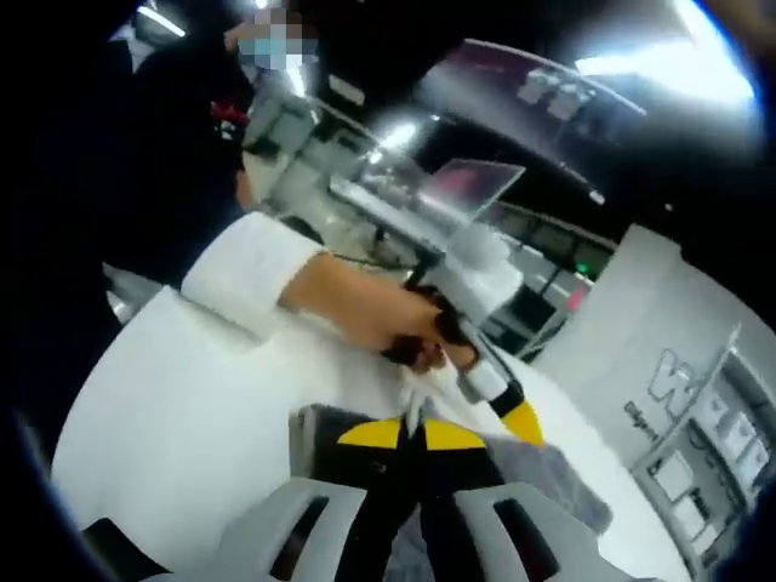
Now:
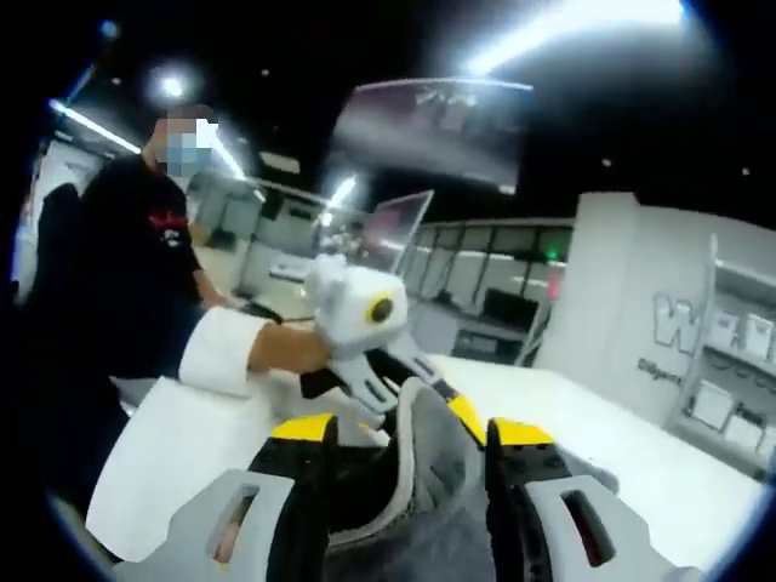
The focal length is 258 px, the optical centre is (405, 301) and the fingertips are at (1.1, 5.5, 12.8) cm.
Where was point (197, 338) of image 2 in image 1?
[219, 246]
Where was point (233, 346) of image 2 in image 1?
[267, 268]
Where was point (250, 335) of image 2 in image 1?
[295, 260]
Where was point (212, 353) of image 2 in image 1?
[236, 269]
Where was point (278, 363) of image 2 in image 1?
[320, 306]
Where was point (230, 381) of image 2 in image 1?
[249, 311]
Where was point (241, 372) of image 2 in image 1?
[268, 304]
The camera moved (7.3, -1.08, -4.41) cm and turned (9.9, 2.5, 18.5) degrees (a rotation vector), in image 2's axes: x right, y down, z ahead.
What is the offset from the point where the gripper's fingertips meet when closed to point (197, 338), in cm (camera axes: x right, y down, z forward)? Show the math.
In image 1: (219, 246)
Lens distortion: too large to triangulate
Depth by eye ≈ 20.7 cm
Right of the camera ≈ -22.3 cm
Down from the camera ≈ 4.0 cm
From the fingertips = (right, down, depth) - fingertips = (-22.3, 4.0, 20.7) - (1.1, 5.5, 12.8) = (-23.4, -1.5, 7.9) cm
If I closed now, would that point be between the fingertips? no
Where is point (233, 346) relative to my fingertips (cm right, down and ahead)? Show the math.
In image 1: (267, 268)
Lens distortion: too large to triangulate
Depth by eye ≈ 22.7 cm
Right of the camera ≈ -18.3 cm
Down from the camera ≈ 4.7 cm
From the fingertips = (right, down, depth) - fingertips = (-18.3, 4.7, 22.7) - (1.1, 5.5, 12.8) = (-19.4, -0.8, 9.9) cm
If I closed now, would that point be between the fingertips? no
